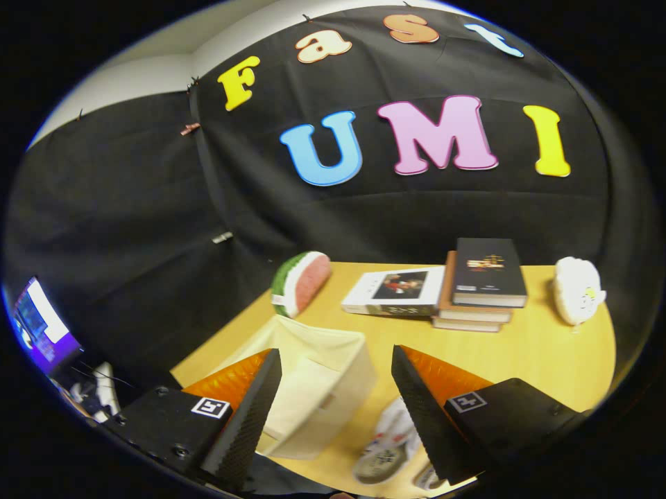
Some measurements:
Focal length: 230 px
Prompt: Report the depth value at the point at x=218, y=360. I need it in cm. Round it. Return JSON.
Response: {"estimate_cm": 54}

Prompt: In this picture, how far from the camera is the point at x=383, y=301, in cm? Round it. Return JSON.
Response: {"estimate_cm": 52}

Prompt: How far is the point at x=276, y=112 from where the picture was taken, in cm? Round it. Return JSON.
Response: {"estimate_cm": 80}

